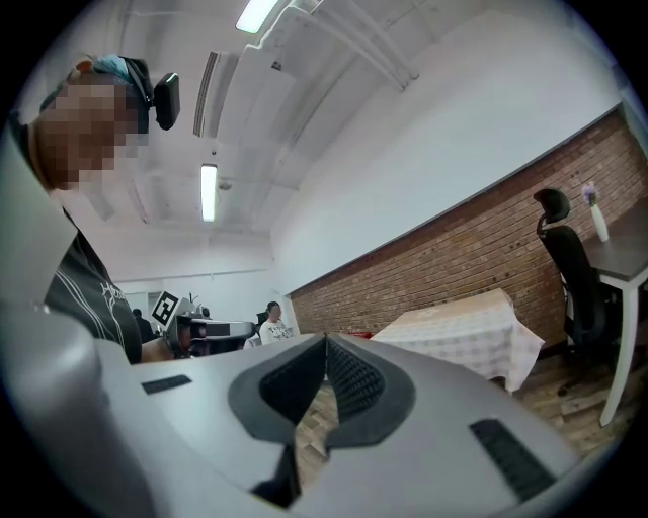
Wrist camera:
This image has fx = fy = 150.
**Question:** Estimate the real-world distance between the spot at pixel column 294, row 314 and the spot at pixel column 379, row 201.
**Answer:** Roughly 3.08 metres.

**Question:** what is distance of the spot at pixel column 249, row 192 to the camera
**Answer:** Roughly 2.74 metres.

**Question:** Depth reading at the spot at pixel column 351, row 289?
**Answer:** Roughly 2.09 metres.

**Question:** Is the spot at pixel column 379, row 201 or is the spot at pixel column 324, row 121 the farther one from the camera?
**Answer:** The spot at pixel column 324, row 121.

